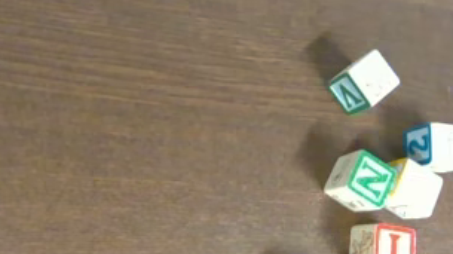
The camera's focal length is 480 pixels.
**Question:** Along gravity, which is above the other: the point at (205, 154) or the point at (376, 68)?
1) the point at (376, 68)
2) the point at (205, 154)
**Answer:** 1) the point at (376, 68)

